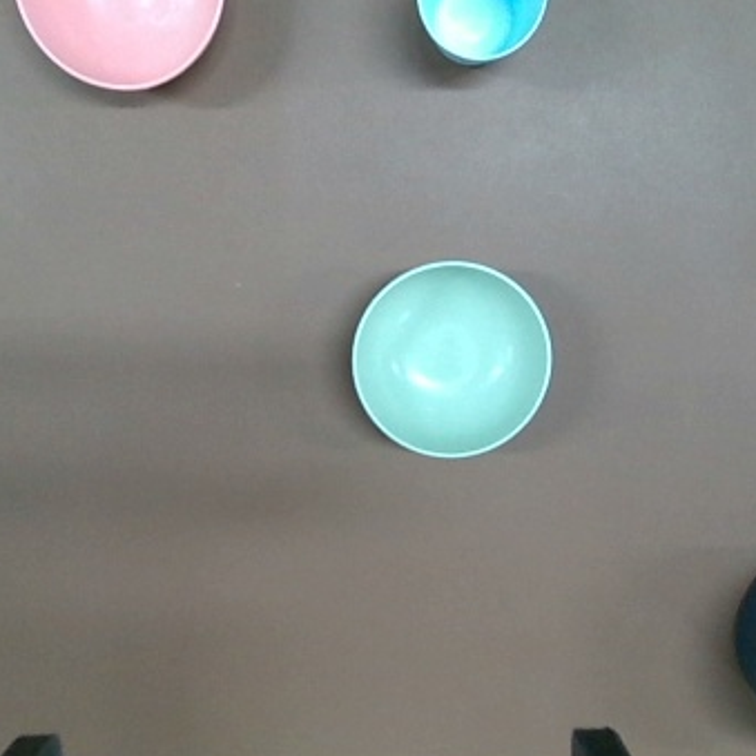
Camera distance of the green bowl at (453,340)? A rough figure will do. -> 63 centimetres, roughly.
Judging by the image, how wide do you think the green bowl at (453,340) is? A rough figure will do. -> Probably around 14 centimetres.
